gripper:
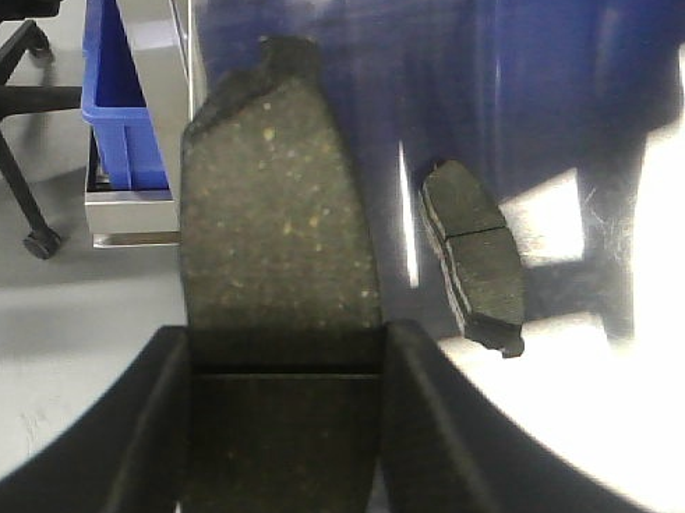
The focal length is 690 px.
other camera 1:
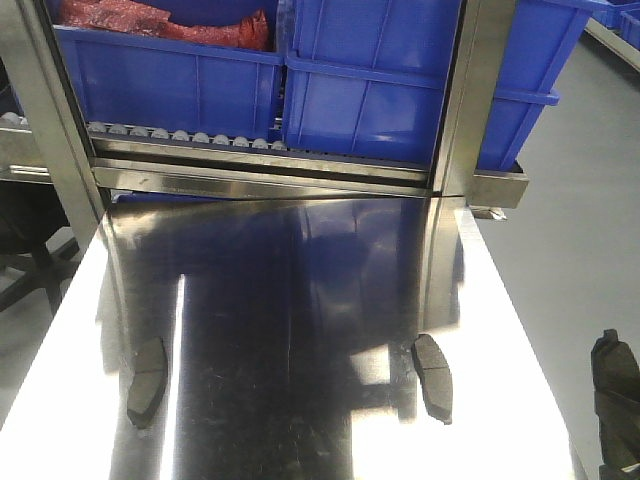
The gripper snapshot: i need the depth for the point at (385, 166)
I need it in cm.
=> Approximately 39.4 cm.
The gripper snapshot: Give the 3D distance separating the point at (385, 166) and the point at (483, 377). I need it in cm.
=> Approximately 13.2 cm.
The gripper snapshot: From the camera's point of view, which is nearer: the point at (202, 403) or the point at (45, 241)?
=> The point at (202, 403), it seems.
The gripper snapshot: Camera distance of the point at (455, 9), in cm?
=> I'd say 47.2 cm.
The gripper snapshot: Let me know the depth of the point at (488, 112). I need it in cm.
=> The camera is 41.8 cm from the point at (488, 112).
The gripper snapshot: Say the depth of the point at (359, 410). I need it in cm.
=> I'd say 11.9 cm.
